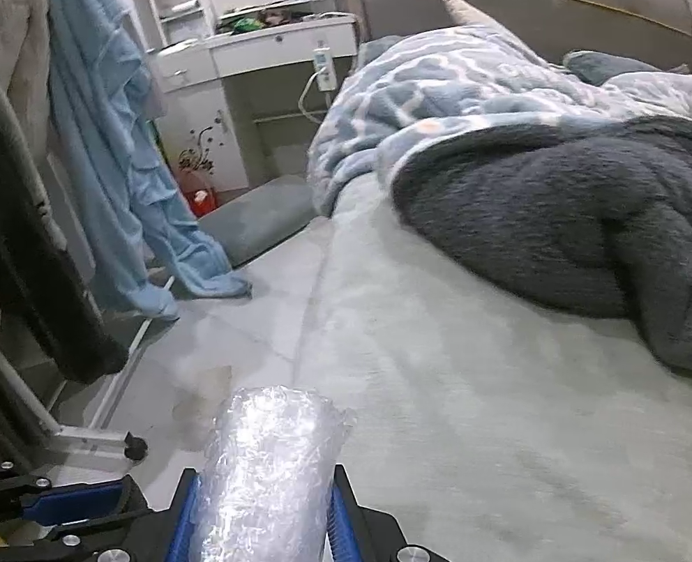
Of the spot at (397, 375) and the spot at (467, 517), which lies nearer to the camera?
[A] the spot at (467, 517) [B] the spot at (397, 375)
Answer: A
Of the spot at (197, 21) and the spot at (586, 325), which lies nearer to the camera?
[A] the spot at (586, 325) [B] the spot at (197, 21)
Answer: A
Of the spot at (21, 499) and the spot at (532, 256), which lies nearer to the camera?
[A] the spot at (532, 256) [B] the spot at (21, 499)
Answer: B
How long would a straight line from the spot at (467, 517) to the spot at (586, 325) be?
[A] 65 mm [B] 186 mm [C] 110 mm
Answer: B
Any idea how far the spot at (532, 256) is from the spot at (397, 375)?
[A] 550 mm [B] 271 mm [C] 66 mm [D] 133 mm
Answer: D
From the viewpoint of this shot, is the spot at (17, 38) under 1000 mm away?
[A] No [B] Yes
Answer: B
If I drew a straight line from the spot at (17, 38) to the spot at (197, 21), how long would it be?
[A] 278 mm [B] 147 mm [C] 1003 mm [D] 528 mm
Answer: C
